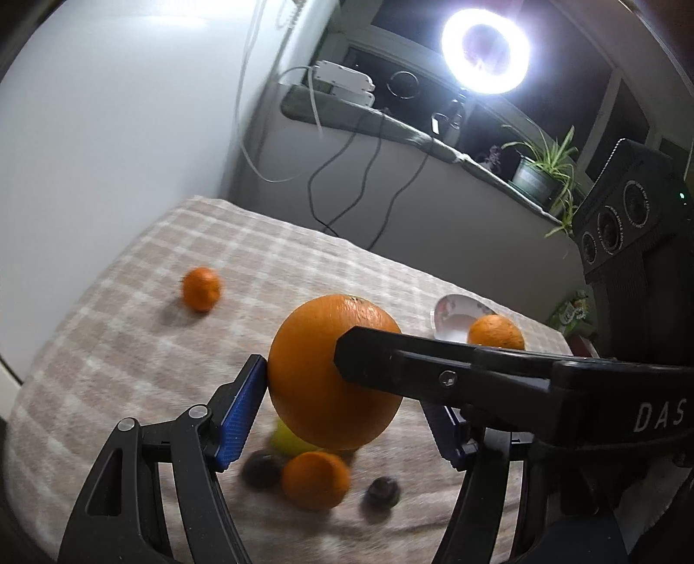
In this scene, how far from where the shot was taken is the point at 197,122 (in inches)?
11.30

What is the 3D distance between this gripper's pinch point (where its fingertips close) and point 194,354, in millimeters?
124

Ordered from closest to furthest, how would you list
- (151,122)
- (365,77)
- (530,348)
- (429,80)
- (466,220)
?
(151,122), (530,348), (365,77), (466,220), (429,80)

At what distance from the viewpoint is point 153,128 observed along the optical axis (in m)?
0.200

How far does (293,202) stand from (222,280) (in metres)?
0.413

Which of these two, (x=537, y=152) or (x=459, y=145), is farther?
(x=459, y=145)

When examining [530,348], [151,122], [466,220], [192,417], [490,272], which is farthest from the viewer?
[490,272]

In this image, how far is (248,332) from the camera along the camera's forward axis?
0.704 ft

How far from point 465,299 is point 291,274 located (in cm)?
22.8

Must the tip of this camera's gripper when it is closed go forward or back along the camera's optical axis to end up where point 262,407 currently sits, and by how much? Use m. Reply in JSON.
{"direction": "forward", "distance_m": 0.041}

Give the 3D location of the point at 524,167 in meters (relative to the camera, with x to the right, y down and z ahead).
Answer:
(0.553, -0.367, 0.608)

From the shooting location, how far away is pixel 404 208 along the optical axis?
0.620m

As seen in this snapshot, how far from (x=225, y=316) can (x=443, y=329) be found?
0.232 meters

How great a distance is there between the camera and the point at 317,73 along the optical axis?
45.3 cm

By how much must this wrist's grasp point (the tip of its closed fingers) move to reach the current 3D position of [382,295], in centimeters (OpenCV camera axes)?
(4.9, -2.6, 19.5)

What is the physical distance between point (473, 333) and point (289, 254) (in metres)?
0.235

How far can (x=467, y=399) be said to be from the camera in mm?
57

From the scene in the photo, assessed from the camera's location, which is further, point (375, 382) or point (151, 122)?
point (151, 122)

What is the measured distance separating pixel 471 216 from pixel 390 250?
240 mm

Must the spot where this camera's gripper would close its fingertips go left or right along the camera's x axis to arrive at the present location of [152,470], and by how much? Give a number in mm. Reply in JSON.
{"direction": "left", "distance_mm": 61}

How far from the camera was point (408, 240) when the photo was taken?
0.678 metres

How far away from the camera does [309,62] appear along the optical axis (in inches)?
23.89

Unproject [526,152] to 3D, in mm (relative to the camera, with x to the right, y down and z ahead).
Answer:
(573, -423, 600)

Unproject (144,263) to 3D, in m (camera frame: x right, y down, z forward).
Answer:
(-0.203, -0.025, 0.218)

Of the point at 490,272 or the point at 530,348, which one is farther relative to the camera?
the point at 490,272

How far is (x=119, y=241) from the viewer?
220 mm

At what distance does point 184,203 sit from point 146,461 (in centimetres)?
35.3
